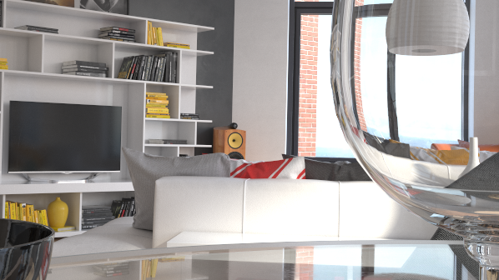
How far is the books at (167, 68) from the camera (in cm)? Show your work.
Endpoints: (166, 51), (166, 82)
Actual size: about 30.2 cm
Apparent size = 82 - 51 = 31 px
Focal length: about 740 px
Distance = focal length * actual size / apparent size = 740 * 30.2 / 31 = 720.9 cm
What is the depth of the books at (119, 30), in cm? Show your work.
Endpoints: (100, 28), (135, 31)
Actual size: about 33.4 cm
Apparent size = sqrt((135 - 100)^2 + (31 - 28)^2) = 35 px
Distance = focal length * actual size / apparent size = 740 * 33.4 / 35 = 706.2 cm
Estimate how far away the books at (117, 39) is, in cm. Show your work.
Endpoints: (103, 39), (135, 41)
Actual size: about 29.8 cm
Apparent size = sqrt((135 - 103)^2 + (41 - 39)^2) = 32 px
Distance = focal length * actual size / apparent size = 740 * 29.8 / 32 = 689.1 cm
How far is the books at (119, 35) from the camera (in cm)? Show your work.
Endpoints: (98, 34), (135, 36)
Actual size: about 34.5 cm
Apparent size = sqrt((135 - 98)^2 + (36 - 34)^2) = 37 px
Distance = focal length * actual size / apparent size = 740 * 34.5 / 37 = 690.0 cm
